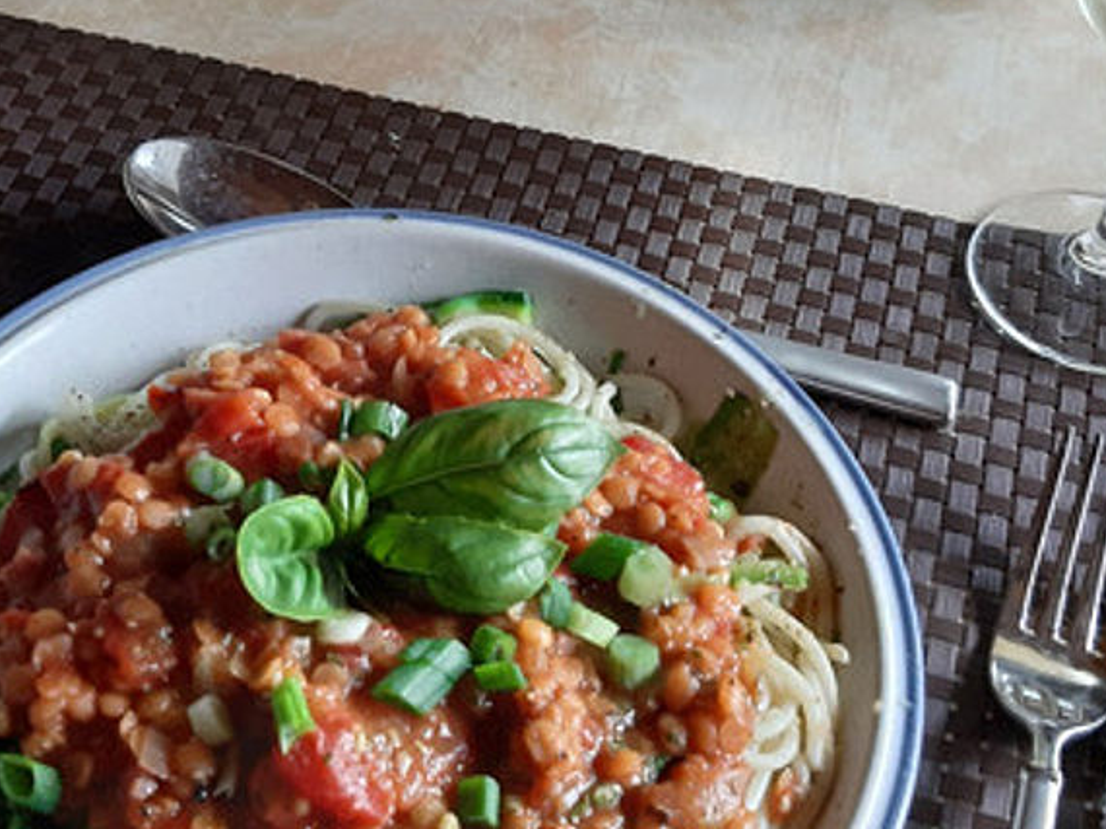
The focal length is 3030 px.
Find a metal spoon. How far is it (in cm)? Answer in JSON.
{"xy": [278, 185], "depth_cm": 70.8}
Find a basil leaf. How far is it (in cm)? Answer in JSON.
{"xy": [495, 463], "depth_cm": 57.6}
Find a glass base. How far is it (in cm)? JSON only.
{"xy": [1095, 288], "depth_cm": 72.3}
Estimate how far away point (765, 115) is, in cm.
76.6
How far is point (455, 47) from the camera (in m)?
0.780
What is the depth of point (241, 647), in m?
0.579
